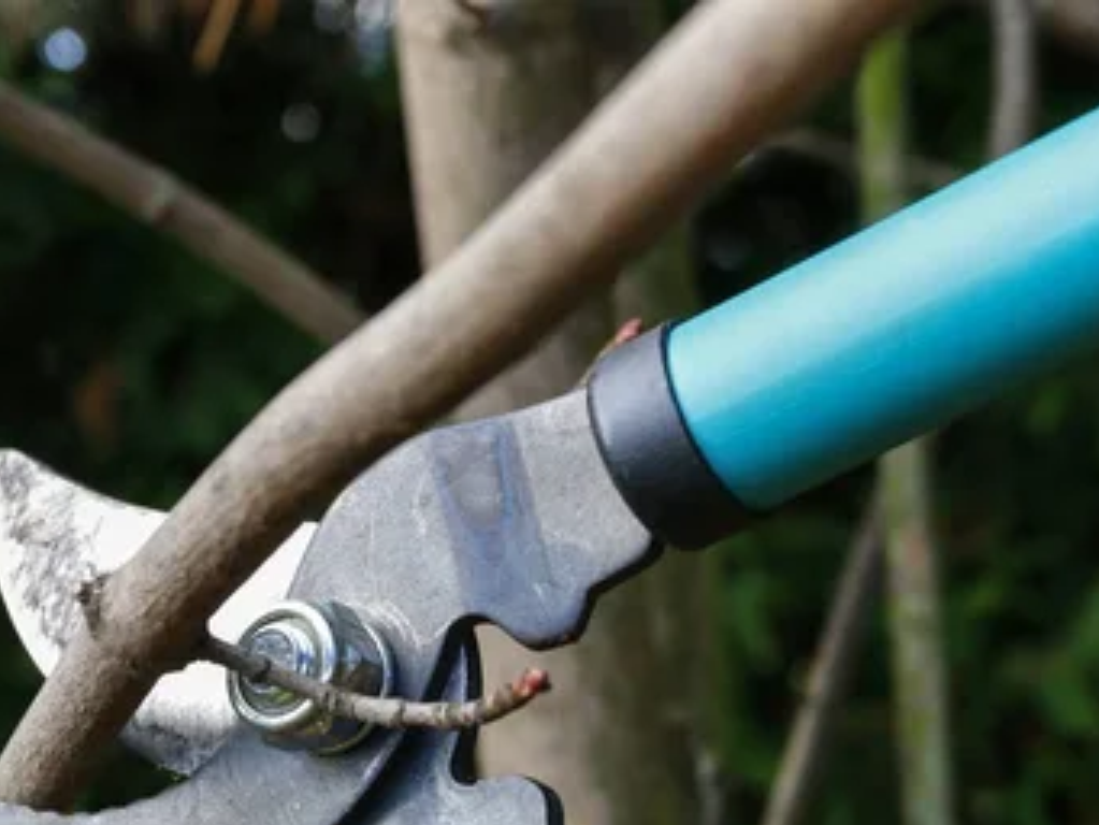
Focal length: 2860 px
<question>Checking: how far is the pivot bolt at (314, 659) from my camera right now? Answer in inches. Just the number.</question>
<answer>17.6</answer>
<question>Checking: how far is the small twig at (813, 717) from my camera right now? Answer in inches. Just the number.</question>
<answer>28.7</answer>
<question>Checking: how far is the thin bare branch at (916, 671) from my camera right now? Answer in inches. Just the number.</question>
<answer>30.3</answer>
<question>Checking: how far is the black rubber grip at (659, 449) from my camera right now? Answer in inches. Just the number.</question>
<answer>16.4</answer>
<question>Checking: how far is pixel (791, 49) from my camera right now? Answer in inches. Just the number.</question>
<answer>12.7</answer>
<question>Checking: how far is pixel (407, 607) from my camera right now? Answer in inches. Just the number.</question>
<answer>18.0</answer>
